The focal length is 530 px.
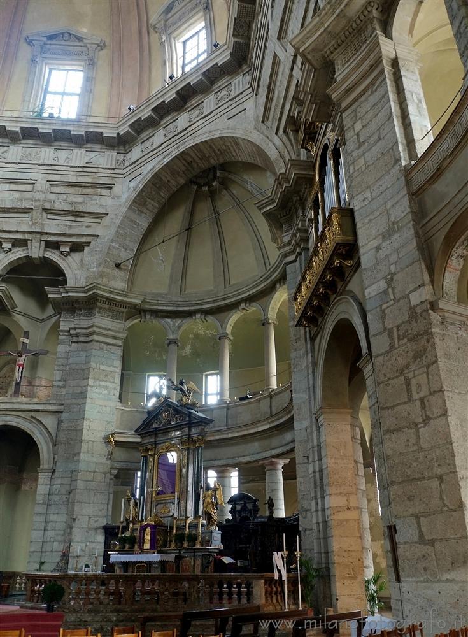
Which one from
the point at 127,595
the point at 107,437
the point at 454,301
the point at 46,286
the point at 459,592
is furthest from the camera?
the point at 46,286

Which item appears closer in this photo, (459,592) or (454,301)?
(459,592)

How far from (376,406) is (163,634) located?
3802mm

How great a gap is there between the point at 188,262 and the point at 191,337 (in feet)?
10.4

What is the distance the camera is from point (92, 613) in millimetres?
8539

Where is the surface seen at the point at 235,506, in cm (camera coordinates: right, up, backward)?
(5, -524, -1480)

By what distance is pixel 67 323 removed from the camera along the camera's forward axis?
59.6 ft

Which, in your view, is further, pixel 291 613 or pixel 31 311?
pixel 31 311

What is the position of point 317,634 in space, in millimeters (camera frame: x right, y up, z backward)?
(1302, -4935, -8266)

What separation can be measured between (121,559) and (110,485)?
13.6 ft

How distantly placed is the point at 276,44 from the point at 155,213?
27.2ft

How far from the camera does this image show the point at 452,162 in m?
6.25

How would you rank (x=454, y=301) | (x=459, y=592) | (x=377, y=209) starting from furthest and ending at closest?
(x=377, y=209) > (x=454, y=301) > (x=459, y=592)

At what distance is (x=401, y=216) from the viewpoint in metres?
6.84

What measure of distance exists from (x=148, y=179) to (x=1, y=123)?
603cm

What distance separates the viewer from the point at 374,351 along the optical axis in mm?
6852

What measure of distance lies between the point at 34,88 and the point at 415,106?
18.8m

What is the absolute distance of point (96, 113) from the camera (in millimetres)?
21406

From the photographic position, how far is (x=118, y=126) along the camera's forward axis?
20000 mm

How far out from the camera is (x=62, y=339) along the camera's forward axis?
18.0 meters

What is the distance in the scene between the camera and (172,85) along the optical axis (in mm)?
18719

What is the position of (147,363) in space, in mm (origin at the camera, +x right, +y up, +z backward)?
(-3759, -1949, -22984)

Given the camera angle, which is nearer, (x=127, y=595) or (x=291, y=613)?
(x=291, y=613)
